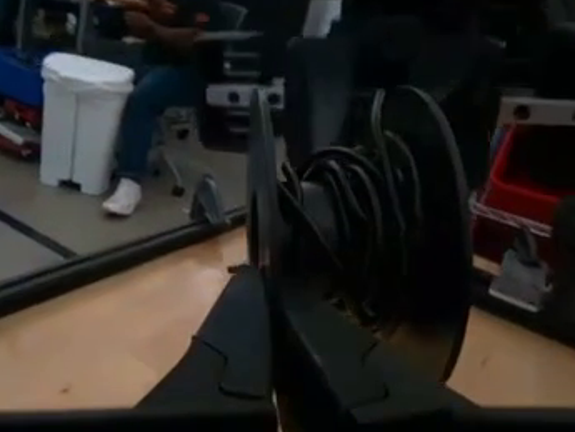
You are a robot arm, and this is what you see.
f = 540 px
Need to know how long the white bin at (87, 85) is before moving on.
67.1cm
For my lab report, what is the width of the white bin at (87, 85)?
38.1cm
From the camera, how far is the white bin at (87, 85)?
256.0cm
